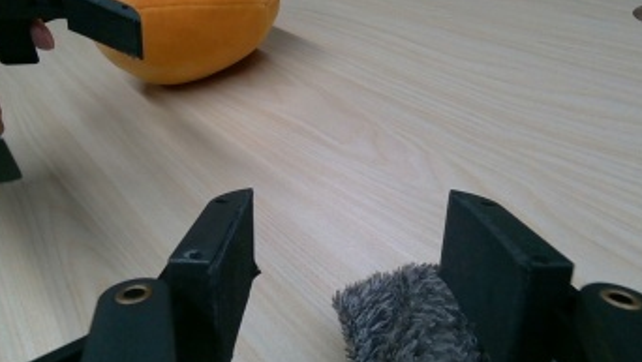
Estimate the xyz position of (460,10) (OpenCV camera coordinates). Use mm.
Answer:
(133, -163, 394)

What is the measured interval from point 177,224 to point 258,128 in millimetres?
93

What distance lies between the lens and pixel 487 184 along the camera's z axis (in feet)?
0.742

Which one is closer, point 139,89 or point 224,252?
point 224,252

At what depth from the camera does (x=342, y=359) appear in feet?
0.538

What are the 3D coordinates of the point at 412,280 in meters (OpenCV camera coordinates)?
(0.034, 0.037, 0.154)

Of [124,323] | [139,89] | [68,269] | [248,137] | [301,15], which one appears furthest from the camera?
[301,15]

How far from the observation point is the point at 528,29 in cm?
35.2

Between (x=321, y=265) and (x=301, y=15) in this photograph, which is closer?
(x=321, y=265)

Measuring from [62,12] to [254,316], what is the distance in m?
0.178

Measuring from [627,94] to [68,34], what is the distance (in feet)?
1.794

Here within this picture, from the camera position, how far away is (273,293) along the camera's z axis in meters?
0.189

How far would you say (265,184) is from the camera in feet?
0.803

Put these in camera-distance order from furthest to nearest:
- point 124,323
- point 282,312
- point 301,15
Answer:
1. point 301,15
2. point 282,312
3. point 124,323

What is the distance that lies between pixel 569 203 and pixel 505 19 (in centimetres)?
22.5

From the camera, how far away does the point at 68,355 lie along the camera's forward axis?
0.065 meters

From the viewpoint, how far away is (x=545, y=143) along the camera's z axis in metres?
0.245

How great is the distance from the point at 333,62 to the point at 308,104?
0.063 m

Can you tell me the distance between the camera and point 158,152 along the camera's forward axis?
0.279 metres

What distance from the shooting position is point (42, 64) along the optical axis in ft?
1.354

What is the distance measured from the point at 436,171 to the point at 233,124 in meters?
0.146

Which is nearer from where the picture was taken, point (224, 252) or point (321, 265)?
point (224, 252)

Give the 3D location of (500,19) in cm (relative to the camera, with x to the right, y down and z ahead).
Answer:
(16.0, -14.4, 37.0)
